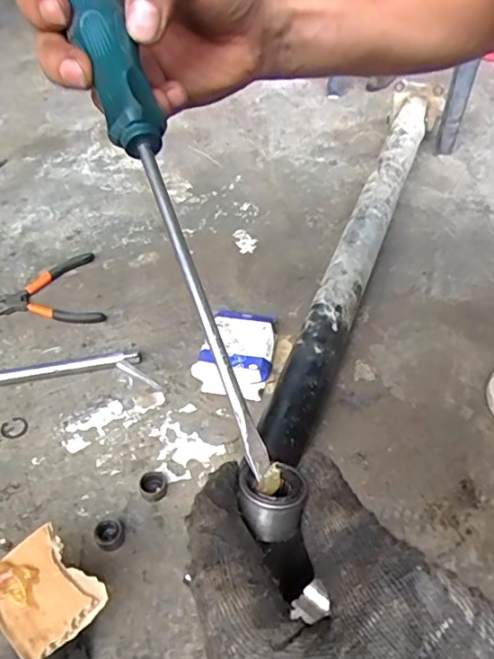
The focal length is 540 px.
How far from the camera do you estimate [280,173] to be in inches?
31.31

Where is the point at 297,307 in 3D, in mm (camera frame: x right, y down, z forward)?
(61, -27, 649)

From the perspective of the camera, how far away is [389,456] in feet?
1.726

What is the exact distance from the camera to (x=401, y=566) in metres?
0.149

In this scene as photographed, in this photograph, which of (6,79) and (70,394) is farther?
(6,79)

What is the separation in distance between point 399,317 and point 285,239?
186 millimetres

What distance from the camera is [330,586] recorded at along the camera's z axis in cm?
15.9

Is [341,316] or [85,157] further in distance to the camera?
[85,157]

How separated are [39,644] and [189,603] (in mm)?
138

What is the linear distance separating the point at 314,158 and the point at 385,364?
0.366 metres

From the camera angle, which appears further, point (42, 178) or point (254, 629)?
point (42, 178)

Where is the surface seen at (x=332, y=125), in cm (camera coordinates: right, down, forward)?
(13.1, -30.9, 83.5)

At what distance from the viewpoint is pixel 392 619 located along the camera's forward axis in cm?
14.1

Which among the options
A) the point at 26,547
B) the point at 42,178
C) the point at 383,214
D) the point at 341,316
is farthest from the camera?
the point at 42,178

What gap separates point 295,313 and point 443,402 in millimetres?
195

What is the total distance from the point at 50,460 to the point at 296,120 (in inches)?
24.05

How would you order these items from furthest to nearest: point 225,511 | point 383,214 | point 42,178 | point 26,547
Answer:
1. point 42,178
2. point 383,214
3. point 26,547
4. point 225,511

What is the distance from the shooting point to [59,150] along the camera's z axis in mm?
792

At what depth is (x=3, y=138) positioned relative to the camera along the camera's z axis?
31.78 inches

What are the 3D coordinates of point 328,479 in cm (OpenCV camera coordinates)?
(2.9, 5.3, 18.9)

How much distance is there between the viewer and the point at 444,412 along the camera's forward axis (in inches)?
21.90

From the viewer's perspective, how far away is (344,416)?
556mm

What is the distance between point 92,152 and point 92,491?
504mm
